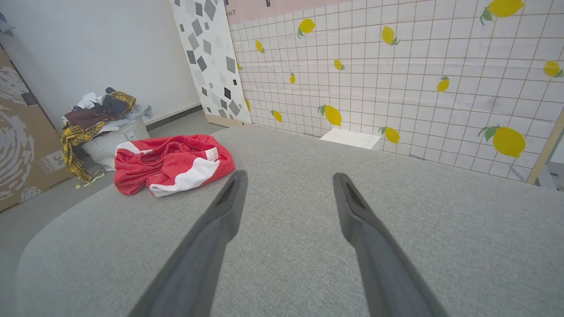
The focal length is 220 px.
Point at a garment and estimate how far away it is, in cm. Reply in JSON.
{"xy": [177, 163], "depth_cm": 35.8}
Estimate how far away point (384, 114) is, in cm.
81.3
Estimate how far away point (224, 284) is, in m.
0.209
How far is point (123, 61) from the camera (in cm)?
152.7
